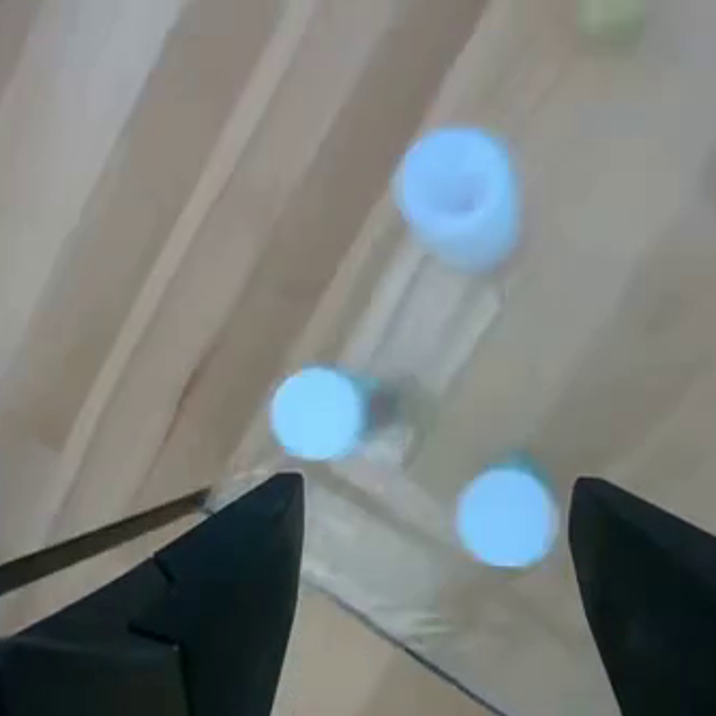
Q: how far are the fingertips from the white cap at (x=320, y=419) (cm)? about 9.4 centimeters
